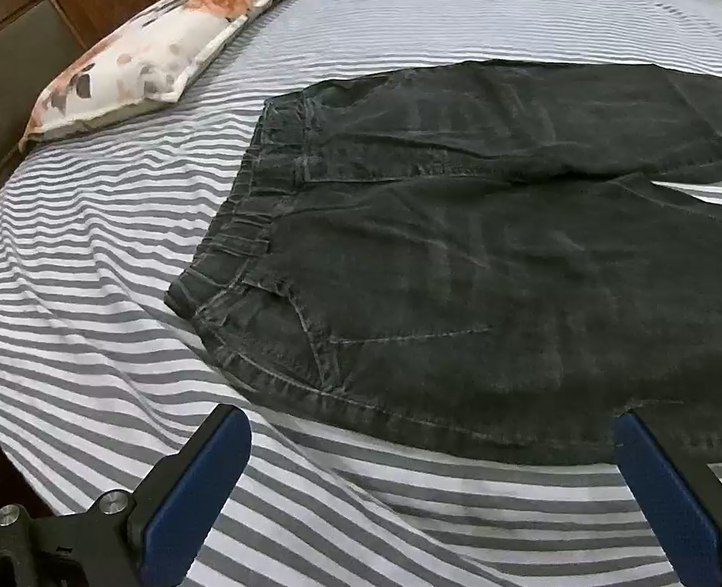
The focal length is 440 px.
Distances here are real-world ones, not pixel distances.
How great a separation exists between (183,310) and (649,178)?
381 millimetres

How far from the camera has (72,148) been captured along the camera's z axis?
568 mm

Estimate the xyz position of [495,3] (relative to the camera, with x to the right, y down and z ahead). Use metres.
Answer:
(0.210, -0.492, 0.593)

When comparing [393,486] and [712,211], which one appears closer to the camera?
[393,486]

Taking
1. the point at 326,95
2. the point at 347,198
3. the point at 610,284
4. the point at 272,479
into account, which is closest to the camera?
the point at 272,479

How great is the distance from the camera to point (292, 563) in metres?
0.167

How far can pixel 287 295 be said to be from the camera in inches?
11.32

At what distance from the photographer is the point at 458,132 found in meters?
0.358

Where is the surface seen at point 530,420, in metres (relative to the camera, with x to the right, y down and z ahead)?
(0.091, 0.071, 0.218)

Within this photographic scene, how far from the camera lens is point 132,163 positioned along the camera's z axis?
473 millimetres

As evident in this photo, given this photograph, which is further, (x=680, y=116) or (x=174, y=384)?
(x=680, y=116)

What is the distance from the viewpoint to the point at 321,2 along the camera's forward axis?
0.738 metres

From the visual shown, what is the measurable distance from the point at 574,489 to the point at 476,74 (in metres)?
0.416

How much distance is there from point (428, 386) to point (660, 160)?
28.4cm

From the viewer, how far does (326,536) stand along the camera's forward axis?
181 mm

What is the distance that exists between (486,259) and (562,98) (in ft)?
0.777

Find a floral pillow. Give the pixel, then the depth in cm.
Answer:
(159,49), 50.8 cm

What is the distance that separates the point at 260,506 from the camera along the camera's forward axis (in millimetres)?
188
